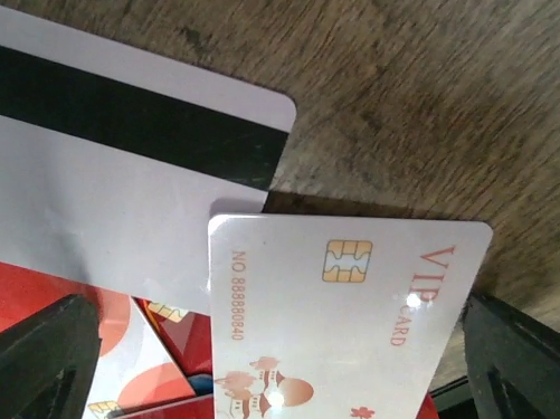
After the wrist spins the camera half a turn around its viewing axis, where would the red card @ (191, 416) be relative to the white VIP card @ (335, 311): right or left? right
Would pushing the red card @ (191, 416) toward the white VIP card @ (335, 311) send it rightward in this image? yes
If a printer prints this photo starting from its bottom edge, which of the red card @ (191, 416) or the white VIP card @ (335, 311) gets printed first? the red card
